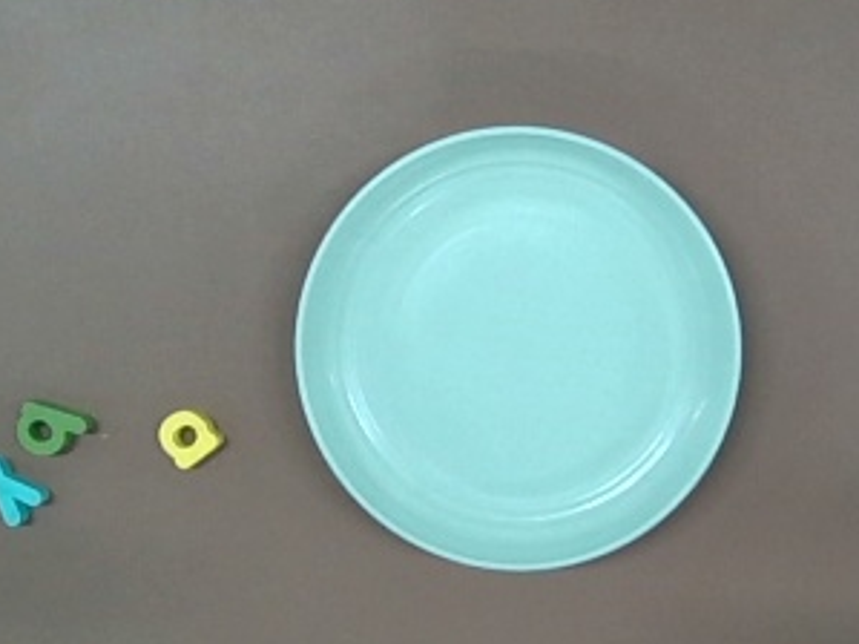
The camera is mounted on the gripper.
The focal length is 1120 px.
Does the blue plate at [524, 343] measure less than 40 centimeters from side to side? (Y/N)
Y.
